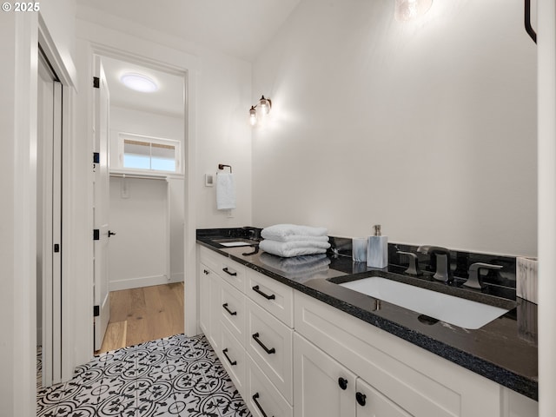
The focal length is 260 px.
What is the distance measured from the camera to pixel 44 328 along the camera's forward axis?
5.40 ft

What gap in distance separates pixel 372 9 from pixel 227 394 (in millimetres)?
2269

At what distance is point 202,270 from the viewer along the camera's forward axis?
2.08 m

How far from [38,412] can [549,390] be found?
7.12 feet

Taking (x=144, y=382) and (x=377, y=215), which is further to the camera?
(x=144, y=382)

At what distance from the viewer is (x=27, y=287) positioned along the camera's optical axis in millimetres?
919

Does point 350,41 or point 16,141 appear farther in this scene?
point 350,41

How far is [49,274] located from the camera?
5.35 ft

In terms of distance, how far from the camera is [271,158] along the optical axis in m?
2.20

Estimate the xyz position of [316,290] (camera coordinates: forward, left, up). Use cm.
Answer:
(81, -12, -26)

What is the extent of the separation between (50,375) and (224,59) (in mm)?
2742

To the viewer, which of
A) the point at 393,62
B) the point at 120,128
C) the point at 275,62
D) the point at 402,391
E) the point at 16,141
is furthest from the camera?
the point at 120,128

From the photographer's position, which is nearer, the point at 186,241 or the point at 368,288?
the point at 368,288

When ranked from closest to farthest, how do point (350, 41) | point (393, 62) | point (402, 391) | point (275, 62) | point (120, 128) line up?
point (402, 391) → point (393, 62) → point (350, 41) → point (275, 62) → point (120, 128)

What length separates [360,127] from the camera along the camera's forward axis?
4.56 ft

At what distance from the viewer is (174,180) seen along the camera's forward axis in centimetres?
360

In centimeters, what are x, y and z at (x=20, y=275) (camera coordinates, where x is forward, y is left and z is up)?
(88, 87, -23)

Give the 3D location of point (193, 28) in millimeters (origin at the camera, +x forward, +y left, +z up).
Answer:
(2094, 688, 1463)

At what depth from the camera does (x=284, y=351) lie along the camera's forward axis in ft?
3.23

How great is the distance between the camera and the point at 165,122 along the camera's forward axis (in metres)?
3.91

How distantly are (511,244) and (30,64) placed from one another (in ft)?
5.78

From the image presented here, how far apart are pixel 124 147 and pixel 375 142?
3.57 meters

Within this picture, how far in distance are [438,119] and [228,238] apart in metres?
1.80
